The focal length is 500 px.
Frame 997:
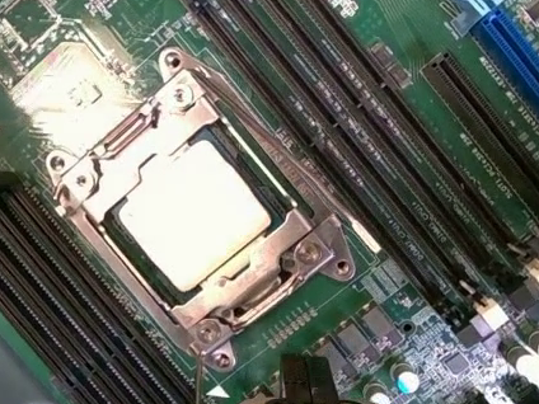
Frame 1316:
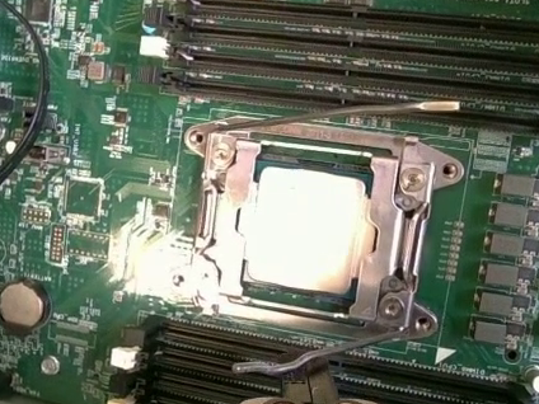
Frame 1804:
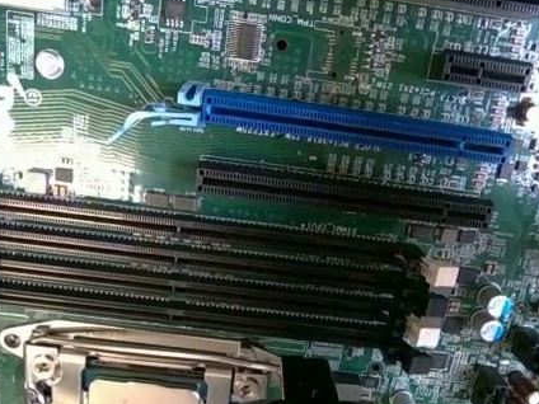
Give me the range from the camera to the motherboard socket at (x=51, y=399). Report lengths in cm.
17.2
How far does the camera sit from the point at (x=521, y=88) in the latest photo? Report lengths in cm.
14.3
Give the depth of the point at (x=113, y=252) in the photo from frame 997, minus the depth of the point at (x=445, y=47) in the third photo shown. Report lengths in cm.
3.4
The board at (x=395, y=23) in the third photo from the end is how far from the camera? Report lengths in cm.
17.1
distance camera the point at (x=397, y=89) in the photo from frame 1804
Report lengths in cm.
15.0
